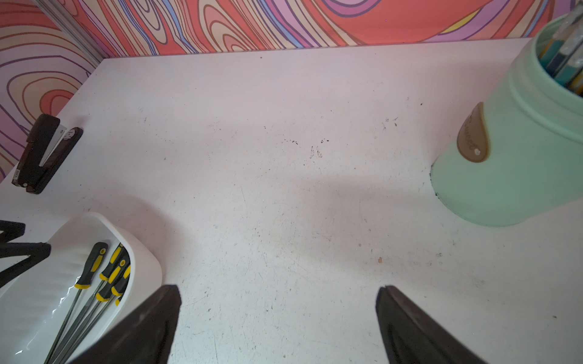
Distance from the end of the fingers to the black-and-yellow handle at [100, 248], please. In centimeters, please.
37 cm in a straight line.

What lateral and vertical jog brings the TCP onto the line toward the mint-green cup in centimeters?
19 cm to the right and 2 cm up to line up with the mint-green cup.

how far do the fingers have to go forward to get to the mint-green cup
In centimeters, please.
About 9 cm, forward only.

